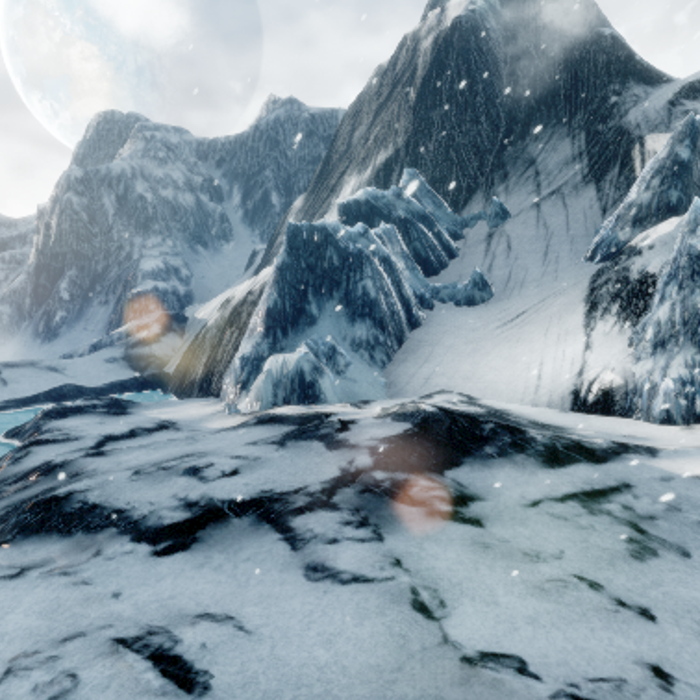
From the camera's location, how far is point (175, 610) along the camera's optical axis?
20.4 feet

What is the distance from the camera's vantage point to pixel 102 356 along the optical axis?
41.6m

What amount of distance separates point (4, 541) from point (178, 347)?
36.0 meters

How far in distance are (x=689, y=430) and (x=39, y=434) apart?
18730 millimetres

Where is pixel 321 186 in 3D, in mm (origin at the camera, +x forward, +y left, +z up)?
(44356, 2378, 11772)

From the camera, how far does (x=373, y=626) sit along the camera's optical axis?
5818 millimetres

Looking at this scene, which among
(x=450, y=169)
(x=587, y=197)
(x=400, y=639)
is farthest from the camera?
(x=450, y=169)

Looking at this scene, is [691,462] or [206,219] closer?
[691,462]

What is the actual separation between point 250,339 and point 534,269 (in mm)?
13168

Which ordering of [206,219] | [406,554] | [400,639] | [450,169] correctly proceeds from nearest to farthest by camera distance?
[400,639] < [406,554] < [450,169] < [206,219]

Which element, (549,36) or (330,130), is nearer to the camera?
(549,36)

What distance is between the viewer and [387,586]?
6632 mm

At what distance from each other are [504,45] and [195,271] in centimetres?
3389

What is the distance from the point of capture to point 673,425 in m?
15.6

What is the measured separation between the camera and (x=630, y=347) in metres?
18.8

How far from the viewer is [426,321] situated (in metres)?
25.7

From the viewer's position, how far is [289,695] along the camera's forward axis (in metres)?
4.63

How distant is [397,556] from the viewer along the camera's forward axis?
7422 millimetres

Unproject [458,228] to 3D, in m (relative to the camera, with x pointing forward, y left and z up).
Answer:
(34.96, -5.75, 6.62)

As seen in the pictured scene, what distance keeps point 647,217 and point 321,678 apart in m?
25.1

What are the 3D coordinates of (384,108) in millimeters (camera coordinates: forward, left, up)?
(43552, -2026, 16636)

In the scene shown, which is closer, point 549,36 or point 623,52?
point 623,52

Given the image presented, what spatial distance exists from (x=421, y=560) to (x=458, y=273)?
24.8m
